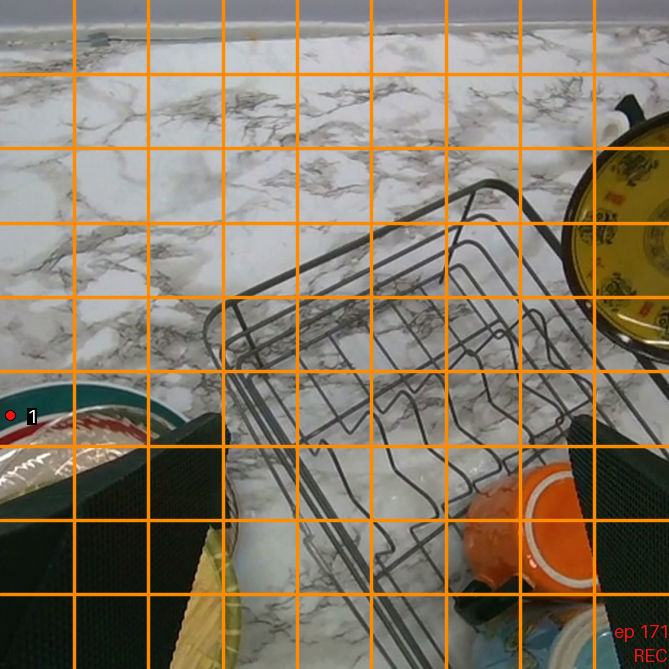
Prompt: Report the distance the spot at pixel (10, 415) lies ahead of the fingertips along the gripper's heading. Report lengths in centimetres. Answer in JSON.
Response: {"value_cm": 11.8}

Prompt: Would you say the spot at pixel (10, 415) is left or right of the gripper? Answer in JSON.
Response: {"value": "left"}

